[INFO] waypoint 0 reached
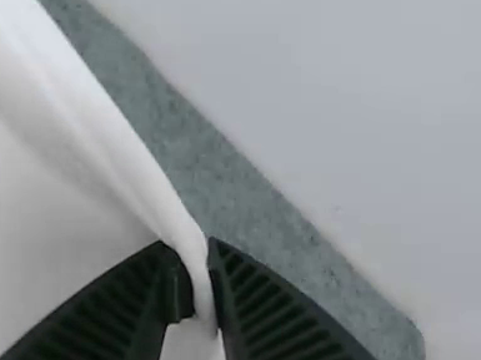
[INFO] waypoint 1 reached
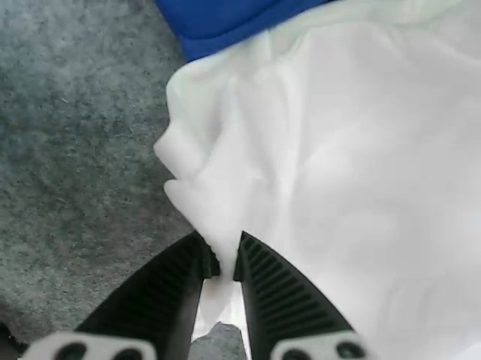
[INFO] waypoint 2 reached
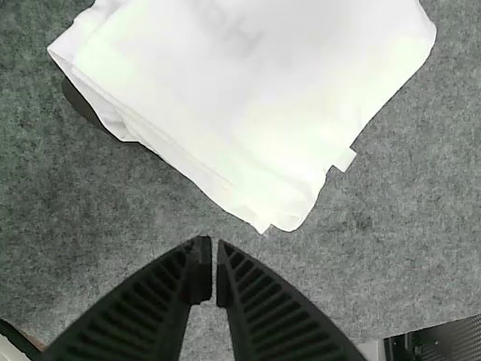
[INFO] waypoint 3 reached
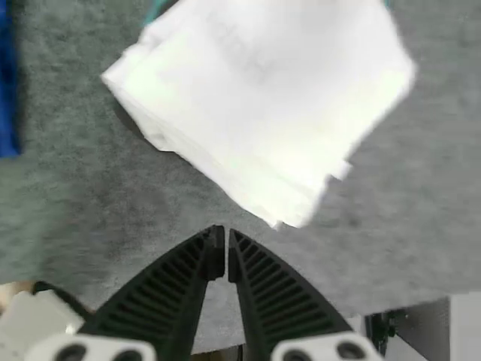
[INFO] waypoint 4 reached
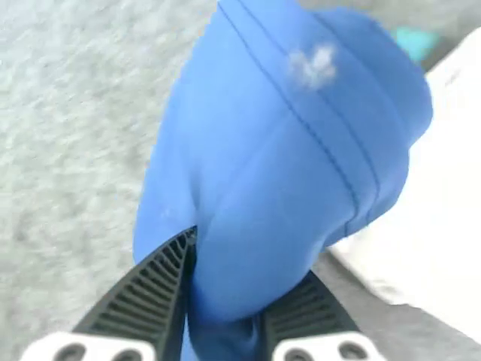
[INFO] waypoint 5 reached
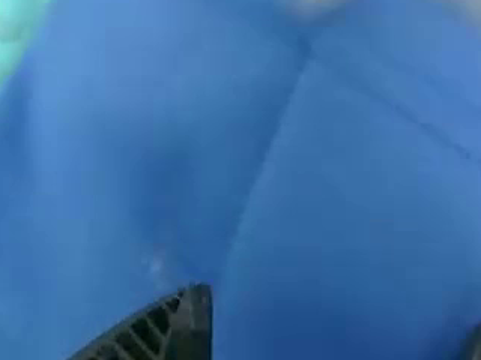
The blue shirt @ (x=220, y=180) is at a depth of 17.4 cm.
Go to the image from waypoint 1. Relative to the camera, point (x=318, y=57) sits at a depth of 12.5 cm.
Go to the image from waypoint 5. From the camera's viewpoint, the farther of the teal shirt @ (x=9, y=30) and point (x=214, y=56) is the teal shirt @ (x=9, y=30).
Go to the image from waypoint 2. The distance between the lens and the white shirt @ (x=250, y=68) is 20.5 cm.
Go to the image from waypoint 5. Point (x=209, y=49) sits 17.4 cm from the camera.
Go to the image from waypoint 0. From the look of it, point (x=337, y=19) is 33.1 cm from the camera.
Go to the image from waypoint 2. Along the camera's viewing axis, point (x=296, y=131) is 21.7 cm out.
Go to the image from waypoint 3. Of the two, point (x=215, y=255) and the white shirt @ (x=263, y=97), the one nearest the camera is point (x=215, y=255).
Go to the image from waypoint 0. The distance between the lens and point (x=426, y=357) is 52.5 cm.
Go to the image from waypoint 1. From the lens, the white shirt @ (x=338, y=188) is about 15.1 cm away.
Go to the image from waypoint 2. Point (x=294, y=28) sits 20.7 cm from the camera.
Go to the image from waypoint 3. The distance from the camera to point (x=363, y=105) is 22.1 cm.
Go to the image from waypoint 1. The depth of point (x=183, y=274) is 10.3 cm.
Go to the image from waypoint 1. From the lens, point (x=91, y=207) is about 17.2 cm away.
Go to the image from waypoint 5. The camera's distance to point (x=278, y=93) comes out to 17.4 cm.
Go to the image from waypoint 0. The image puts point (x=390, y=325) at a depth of 52.3 cm.
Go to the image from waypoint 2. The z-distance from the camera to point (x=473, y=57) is 31.5 cm.
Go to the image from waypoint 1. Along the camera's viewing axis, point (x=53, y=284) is 20.0 cm out.
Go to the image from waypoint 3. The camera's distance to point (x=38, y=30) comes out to 22.4 cm.
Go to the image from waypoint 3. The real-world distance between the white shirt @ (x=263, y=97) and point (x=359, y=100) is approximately 6.5 cm.
